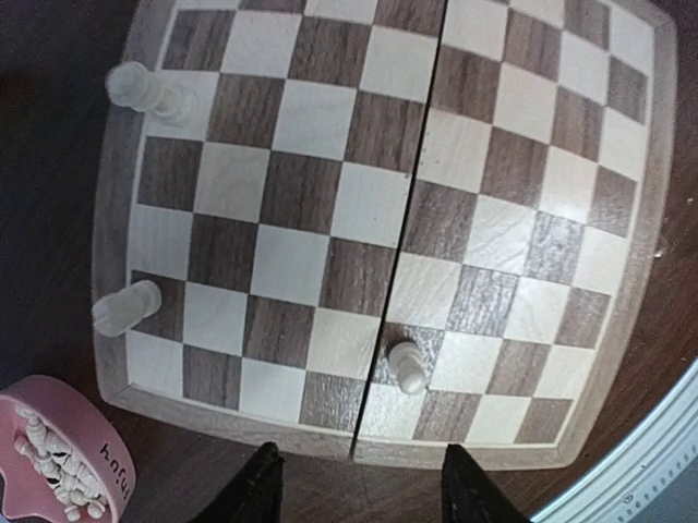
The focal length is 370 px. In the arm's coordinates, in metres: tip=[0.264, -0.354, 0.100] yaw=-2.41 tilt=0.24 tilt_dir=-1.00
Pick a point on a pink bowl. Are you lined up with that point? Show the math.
Pink bowl: pixel (63, 409)
Spot straight below the gripper: (356, 362)
Error right in the image ≈ -0.183 m
Error up in the image ≈ -0.045 m
Image right, in the arm's axes = (cos(yaw), sin(yaw)) = (cos(-2.41), sin(-2.41)) = (-0.744, -0.668)
Image up, in the arm's axes = (-sin(yaw), cos(yaw)) = (0.668, -0.744)
Move = error right * image right + error up * image up = -0.183 * (-0.744, -0.668) + (-0.045) * (0.668, -0.744) = (0.106, 0.156) m
New position = tip + move = (0.264, -0.354) + (0.106, 0.156) = (0.370, -0.198) m
Distance to move = sqrt(0.106^2 + 0.156^2) = 0.189 m
Lined up (within 0.02 m)? 0.189 >= 0.02, so no
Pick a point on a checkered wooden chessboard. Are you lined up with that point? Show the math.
Checkered wooden chessboard: pixel (279, 209)
Spot straight below the gripper: (356, 362)
Error right in the image ≈ -0.032 m
Error up in the image ≈ 0.068 m
Image right, in the arm's axes = (cos(yaw), sin(yaw)) = (cos(-2.41), sin(-2.41)) = (-0.744, -0.668)
Image up, in the arm's axes = (-sin(yaw), cos(yaw)) = (0.668, -0.744)
Move = error right * image right + error up * image up = -0.032 * (-0.744, -0.668) + 0.068 * (0.668, -0.744) = (0.069, -0.029) m
New position = tip + move = (0.264, -0.354) + (0.069, -0.029) = (0.333, -0.383) m
Distance to move = sqrt(0.069^2 + (-0.029)^2) = 0.075 m
Lined up (within 0.02 m)? 0.075 >= 0.02, so no
